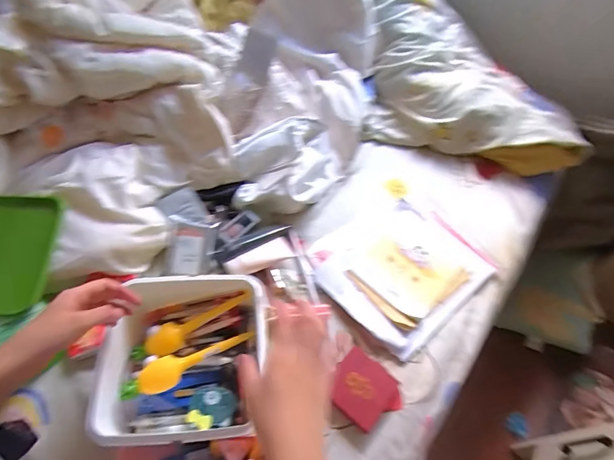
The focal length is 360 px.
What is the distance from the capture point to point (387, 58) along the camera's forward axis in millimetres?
881

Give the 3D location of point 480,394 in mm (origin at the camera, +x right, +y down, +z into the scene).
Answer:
(532, 508, 1134)

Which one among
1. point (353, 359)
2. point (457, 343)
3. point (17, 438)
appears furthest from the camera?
point (457, 343)

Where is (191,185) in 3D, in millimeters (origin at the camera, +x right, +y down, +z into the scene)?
(-217, -84, 668)

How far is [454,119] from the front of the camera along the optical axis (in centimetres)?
81.5

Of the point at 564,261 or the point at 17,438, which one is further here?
the point at 564,261

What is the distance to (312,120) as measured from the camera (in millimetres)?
749

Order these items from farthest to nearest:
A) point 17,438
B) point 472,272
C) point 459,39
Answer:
point 459,39 > point 472,272 > point 17,438

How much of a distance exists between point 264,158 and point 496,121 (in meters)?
0.513

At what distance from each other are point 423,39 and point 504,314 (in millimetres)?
824

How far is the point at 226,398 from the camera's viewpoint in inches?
18.96

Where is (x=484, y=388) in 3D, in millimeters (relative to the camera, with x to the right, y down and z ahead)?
(545, 491, 1134)

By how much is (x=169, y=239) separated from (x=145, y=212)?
2.59 inches

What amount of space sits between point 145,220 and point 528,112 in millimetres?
822

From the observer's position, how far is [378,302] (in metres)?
0.603

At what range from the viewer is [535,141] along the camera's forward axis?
0.794 m

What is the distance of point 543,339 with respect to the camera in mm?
1068

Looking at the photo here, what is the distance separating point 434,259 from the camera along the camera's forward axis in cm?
66.8

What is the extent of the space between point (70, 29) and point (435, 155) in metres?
0.741

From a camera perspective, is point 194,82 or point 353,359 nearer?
point 353,359

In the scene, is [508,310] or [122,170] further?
[508,310]

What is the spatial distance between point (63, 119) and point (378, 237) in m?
0.618

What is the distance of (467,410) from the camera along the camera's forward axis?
3.755ft
